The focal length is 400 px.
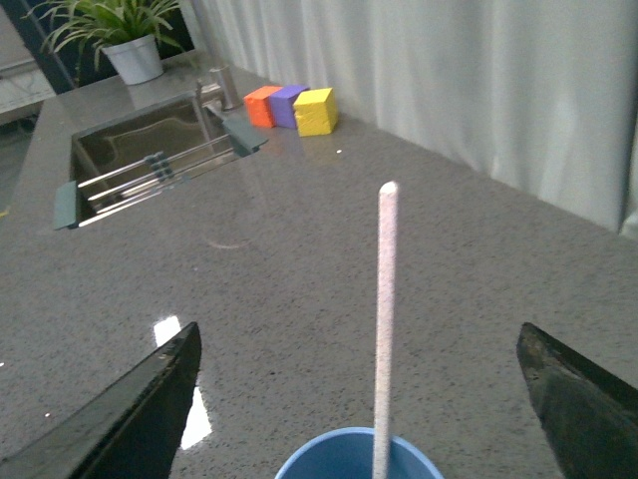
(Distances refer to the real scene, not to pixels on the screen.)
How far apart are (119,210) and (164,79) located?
0.974 meters

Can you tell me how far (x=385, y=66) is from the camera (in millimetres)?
606

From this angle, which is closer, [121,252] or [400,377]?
[400,377]

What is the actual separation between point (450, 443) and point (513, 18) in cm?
39.3

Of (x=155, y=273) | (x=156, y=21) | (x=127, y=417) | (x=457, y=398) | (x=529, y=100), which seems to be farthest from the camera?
(x=156, y=21)

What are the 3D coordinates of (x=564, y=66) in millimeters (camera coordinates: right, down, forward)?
(228, -165, 365)

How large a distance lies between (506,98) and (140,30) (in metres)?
1.359

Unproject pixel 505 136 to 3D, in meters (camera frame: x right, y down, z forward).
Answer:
(0.217, -0.126, 0.460)

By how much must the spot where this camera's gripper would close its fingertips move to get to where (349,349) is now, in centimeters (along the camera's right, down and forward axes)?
(1.8, 6.9, 24.4)

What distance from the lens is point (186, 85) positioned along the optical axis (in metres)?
1.275

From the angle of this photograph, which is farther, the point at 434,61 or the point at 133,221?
the point at 133,221

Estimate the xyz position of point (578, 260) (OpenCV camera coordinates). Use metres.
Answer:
(0.241, 0.016, 0.366)

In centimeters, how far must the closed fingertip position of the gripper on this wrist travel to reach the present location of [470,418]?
22.4

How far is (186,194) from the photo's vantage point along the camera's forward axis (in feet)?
2.177

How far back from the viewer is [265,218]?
547 mm

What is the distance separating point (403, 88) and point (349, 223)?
0.242 meters

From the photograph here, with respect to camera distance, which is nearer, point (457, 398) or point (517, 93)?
point (457, 398)

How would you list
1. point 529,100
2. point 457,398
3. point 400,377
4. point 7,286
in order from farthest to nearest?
1. point 7,286
2. point 529,100
3. point 400,377
4. point 457,398

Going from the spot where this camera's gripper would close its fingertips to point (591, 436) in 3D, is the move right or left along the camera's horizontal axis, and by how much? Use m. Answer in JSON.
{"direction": "right", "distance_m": 0.045}

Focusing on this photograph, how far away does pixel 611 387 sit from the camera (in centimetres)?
7.5

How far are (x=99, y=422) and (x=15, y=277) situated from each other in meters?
0.642

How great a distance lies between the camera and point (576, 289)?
0.341 m

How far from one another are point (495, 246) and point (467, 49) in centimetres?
23.4

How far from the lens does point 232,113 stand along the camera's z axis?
948mm

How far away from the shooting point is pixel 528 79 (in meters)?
0.404

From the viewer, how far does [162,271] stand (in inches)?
19.62

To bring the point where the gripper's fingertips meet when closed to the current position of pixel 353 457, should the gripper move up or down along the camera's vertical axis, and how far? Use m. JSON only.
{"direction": "down", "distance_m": 0.082}
